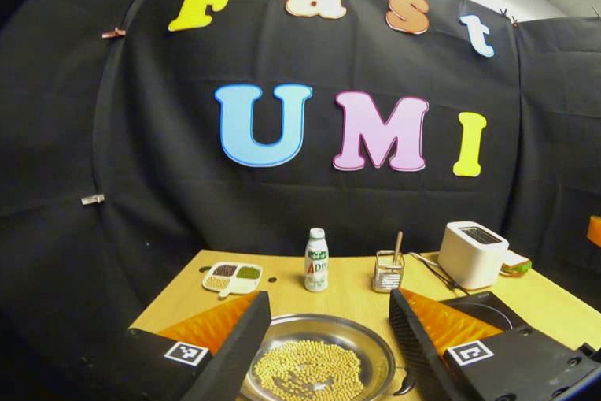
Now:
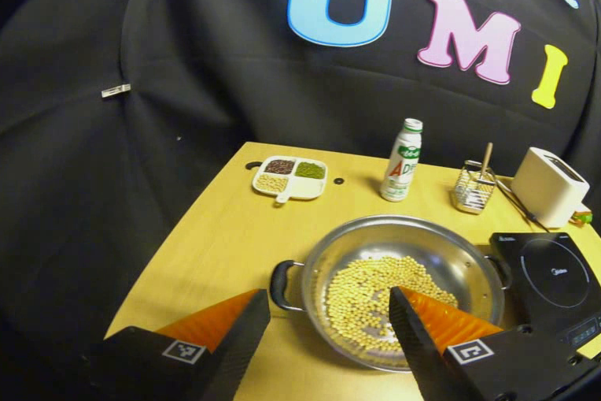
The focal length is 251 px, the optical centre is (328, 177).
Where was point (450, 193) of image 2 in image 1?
[370, 278]
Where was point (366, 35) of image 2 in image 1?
[286, 153]
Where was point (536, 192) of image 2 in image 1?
[457, 261]
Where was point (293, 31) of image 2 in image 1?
[226, 156]
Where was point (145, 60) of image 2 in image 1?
[113, 173]
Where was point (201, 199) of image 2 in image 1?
[165, 295]
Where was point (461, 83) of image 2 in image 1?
[378, 179]
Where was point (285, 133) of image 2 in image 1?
[231, 242]
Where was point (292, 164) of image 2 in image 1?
[234, 268]
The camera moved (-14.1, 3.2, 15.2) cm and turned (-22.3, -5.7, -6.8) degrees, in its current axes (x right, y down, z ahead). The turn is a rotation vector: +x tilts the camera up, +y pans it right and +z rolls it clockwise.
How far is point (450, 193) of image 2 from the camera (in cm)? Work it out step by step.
Match in image 1: (370, 278)
Lens distortion: too large to triangulate
Depth ≈ 62.3 cm
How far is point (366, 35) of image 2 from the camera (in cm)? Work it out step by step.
Match in image 1: (286, 153)
Lens distortion: too large to triangulate
Depth ≈ 59.4 cm
